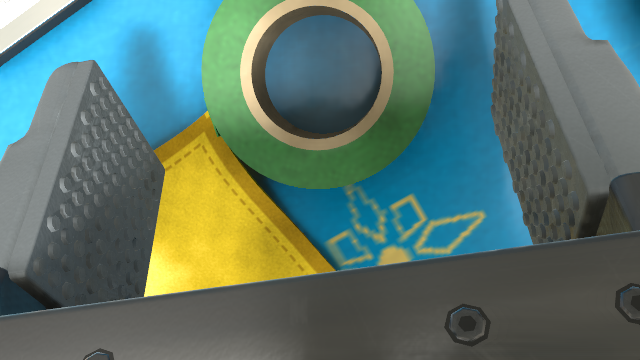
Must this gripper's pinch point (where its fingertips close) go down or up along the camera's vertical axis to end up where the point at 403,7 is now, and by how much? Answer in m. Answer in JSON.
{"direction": "up", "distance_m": 0.023}

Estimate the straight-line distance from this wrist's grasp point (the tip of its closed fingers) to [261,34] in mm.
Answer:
30

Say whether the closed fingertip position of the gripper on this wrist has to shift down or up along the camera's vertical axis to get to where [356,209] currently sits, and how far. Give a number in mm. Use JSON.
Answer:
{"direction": "down", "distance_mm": 30}

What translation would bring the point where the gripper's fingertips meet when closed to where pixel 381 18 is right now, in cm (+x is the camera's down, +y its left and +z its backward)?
(-2.1, -1.9, -1.8)

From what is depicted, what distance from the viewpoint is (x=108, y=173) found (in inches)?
4.65

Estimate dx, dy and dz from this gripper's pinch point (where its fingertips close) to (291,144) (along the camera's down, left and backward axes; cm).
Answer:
(1.1, 0.5, -2.5)

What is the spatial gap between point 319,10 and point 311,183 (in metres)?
0.048

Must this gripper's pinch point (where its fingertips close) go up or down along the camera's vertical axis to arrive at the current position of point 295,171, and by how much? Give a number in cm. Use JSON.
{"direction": "down", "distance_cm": 1.8}

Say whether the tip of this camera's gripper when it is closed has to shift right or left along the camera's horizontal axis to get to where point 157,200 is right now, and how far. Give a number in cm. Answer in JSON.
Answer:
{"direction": "left", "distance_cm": 3.7}

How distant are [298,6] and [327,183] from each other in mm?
47

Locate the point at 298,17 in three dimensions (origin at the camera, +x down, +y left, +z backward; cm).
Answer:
(-4.6, 0.6, -16.3)

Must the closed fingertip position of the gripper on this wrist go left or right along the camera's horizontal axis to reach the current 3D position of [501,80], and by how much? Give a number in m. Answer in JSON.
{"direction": "right", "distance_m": 0.041}

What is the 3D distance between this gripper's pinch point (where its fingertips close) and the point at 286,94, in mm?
43

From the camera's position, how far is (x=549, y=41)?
0.096 m

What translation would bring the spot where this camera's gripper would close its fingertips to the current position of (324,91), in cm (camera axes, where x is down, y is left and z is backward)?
(-0.6, -0.4, -4.1)

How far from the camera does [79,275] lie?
0.101 metres

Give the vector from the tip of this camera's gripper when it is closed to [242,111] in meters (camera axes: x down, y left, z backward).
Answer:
(0.002, 0.018, -0.025)

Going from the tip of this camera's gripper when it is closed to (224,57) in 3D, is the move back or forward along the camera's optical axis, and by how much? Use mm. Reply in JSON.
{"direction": "forward", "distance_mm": 23}

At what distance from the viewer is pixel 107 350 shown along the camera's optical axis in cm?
6.9

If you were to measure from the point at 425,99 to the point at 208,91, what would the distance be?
0.190ft
